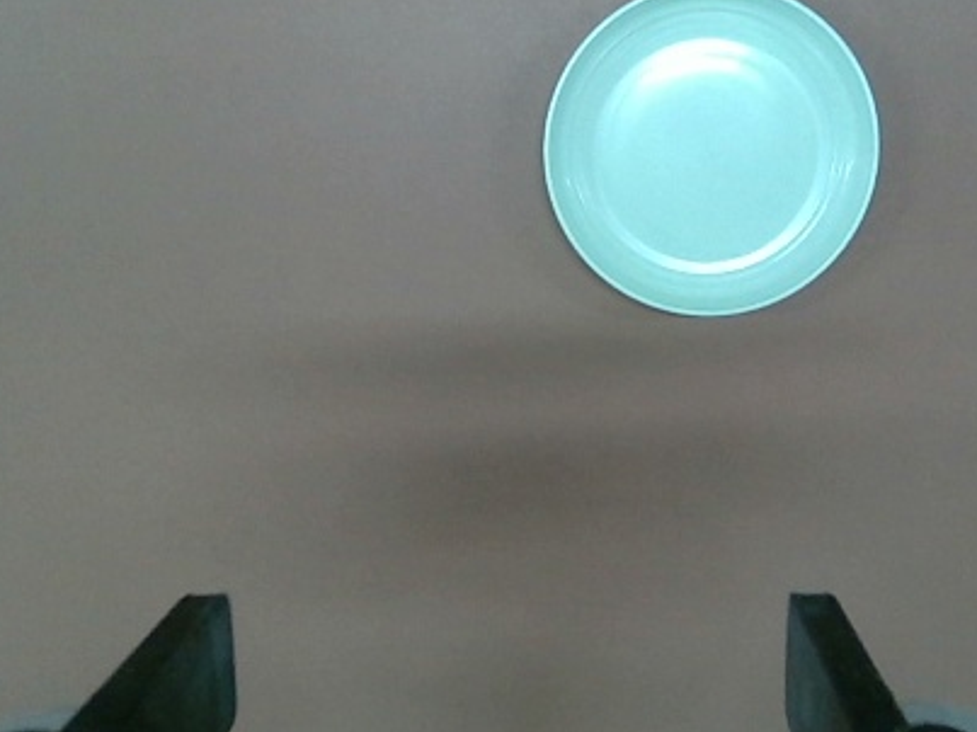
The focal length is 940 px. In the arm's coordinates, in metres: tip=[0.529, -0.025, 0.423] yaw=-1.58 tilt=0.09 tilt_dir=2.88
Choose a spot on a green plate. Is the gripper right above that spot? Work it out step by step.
Green plate: at (711, 149)
Where the gripper would land: (570, 246)
Error right in the image ≈ 0.087 m
Error up in the image ≈ 0.054 m
Image right, in the arm's axes = (cos(yaw), sin(yaw)) = (cos(-1.58), sin(-1.58)) = (-0.009, -1.000)
Image up, in the arm's axes = (-sin(yaw), cos(yaw)) = (1.000, -0.009)
Move = error right × image right + error up × image up = 0.087 × (-0.009, -1.000) + 0.054 × (1.000, -0.009) = (0.053, -0.087) m
New position = tip + move = (0.529, -0.025) + (0.053, -0.087) = (0.582, -0.112) m
Length of the move = √(0.053² + (-0.087)²) = 0.102 m
Lined up (within 0.02 m)? 0.102 ≥ 0.02, so no
